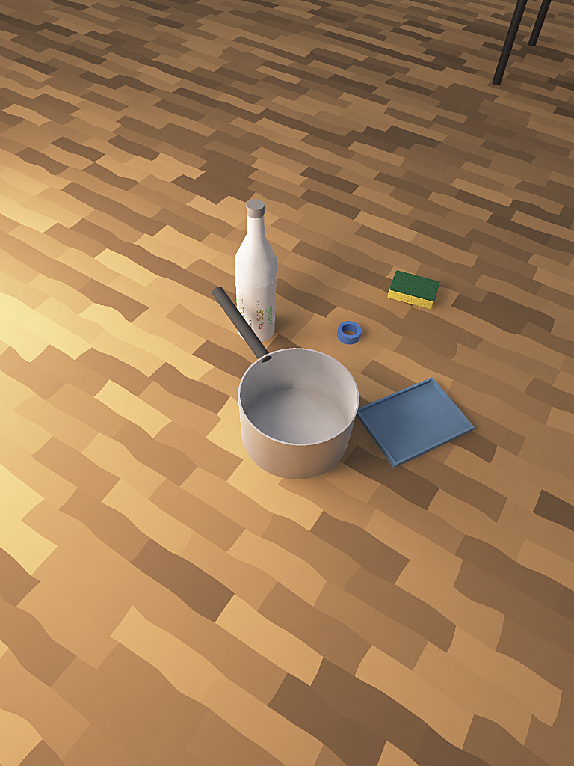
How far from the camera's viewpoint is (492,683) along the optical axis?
2.600 ft

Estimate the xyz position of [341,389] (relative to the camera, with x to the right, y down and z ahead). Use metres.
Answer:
(0.098, 0.011, 1.018)

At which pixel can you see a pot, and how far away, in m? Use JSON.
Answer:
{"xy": [293, 405], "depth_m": 1.064}

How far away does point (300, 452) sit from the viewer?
35.48 inches

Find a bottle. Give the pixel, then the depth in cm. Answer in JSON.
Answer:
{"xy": [256, 274], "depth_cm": 101.8}

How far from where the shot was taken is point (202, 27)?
6.881 feet

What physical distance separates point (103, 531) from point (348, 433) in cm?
42.3

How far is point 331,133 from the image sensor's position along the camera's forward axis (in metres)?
1.673

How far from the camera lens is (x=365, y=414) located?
1060 millimetres

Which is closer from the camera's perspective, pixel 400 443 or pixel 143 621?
pixel 143 621

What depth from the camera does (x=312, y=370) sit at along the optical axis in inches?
40.96

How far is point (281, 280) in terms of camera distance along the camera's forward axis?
1279 mm

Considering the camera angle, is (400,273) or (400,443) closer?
(400,443)

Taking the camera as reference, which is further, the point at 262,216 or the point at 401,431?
the point at 401,431

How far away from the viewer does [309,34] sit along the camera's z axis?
2.097m

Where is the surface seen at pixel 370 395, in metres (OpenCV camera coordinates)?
(0.159, 0.024, 1.091)

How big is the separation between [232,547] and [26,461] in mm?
388

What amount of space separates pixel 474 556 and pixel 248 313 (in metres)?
0.585

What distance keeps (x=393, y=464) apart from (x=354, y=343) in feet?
0.949
